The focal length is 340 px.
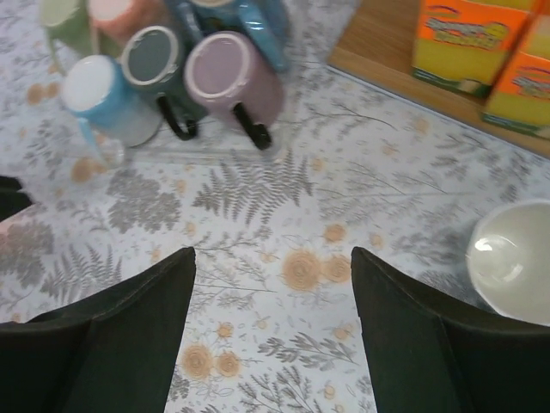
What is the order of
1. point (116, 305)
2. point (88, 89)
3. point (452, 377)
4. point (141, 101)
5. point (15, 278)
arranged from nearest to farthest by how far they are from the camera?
point (452, 377) < point (116, 305) < point (88, 89) < point (141, 101) < point (15, 278)

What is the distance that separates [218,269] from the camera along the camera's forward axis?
1.352 ft

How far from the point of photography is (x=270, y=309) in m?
0.39

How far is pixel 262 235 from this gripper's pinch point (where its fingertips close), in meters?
0.25

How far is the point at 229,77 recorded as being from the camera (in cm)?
33.7

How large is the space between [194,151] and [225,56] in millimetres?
139

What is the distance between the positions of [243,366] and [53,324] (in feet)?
1.18

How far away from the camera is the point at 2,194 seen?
29.6cm

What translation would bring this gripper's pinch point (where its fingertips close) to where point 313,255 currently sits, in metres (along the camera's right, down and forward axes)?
(0.044, 0.031, 0.228)

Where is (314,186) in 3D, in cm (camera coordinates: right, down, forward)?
(4.5, -2.7, 38.6)

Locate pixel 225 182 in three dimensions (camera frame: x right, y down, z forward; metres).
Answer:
(-0.062, -0.034, 0.423)

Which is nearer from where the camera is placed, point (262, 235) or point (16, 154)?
point (262, 235)

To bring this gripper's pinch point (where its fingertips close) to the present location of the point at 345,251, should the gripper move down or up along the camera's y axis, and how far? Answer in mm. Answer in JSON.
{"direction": "down", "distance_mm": 26}

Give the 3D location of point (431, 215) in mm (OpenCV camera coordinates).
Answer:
(159, 5, 343)

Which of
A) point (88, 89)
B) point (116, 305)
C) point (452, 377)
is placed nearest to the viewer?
point (452, 377)

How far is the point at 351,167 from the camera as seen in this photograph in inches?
14.76

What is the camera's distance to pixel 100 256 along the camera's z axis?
47.3 centimetres

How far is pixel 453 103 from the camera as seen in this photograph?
1.103 feet

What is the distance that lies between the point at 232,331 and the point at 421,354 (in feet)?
1.14

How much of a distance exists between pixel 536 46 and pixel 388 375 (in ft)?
0.77

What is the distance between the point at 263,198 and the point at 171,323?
0.29 meters

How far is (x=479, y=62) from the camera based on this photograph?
28.0cm

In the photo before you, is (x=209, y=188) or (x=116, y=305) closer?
(x=116, y=305)

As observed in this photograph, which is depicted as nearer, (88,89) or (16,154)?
(88,89)

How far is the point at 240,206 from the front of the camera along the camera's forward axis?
413 mm

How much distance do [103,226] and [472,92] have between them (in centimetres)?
48.1

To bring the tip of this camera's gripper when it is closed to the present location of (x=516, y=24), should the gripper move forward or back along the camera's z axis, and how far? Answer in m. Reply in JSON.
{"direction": "forward", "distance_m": 0.079}
